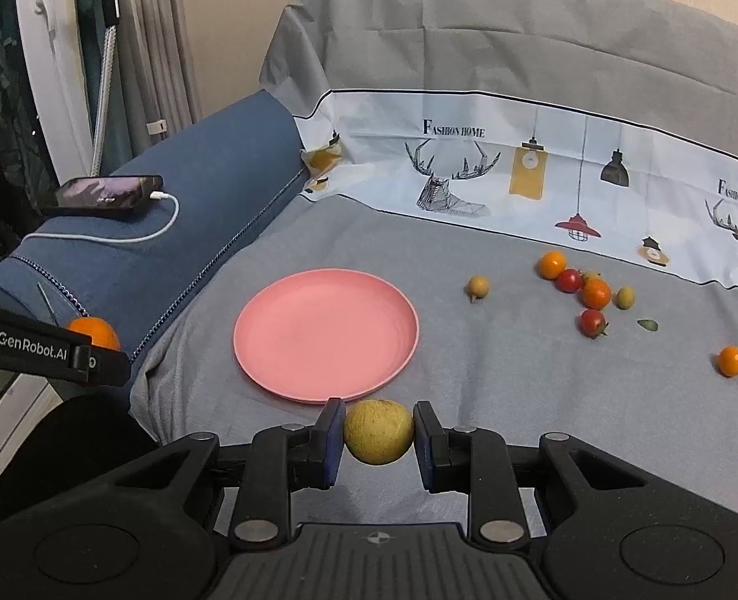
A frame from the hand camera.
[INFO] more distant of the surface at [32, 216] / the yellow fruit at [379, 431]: surface at [32, 216]
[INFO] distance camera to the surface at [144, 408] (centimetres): 37
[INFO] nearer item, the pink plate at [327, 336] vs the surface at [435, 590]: surface at [435, 590]
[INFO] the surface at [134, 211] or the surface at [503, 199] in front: surface at [134, 211]
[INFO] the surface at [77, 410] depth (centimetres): 33
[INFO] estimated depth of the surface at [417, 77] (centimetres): 69
